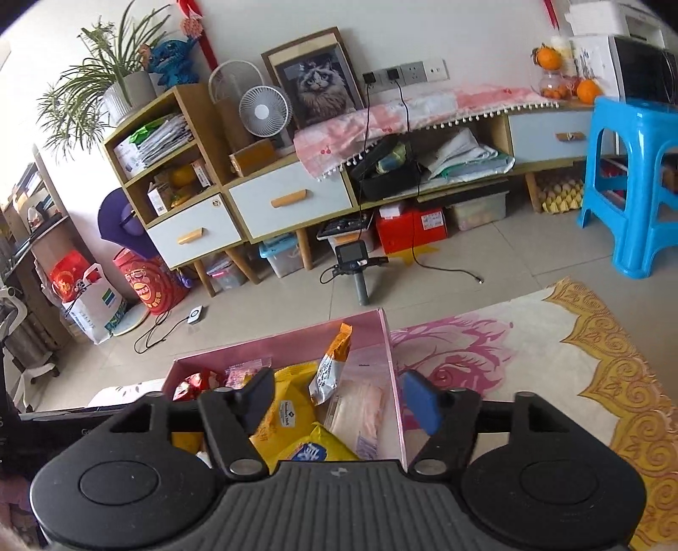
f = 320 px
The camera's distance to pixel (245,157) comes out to 89.6 cm.
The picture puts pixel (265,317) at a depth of 103.4 cm.
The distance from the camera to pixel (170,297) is 132.0 cm.
